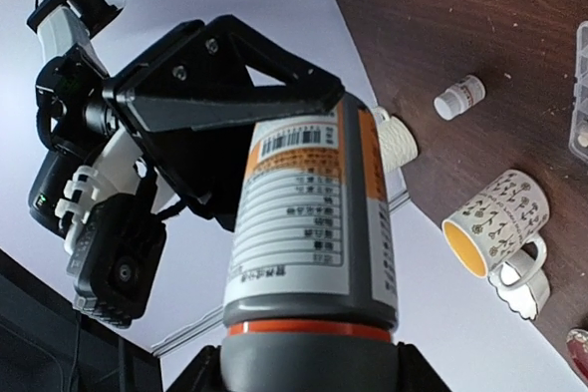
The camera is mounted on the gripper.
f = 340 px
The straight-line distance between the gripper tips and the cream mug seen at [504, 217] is 32.5 centimetres.
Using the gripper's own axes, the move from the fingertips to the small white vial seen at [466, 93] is 17.9 centimetres right, 4.7 centimetres up and 29.2 centimetres forward.
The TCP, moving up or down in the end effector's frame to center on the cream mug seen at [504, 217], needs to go 7.7 centimetres down.
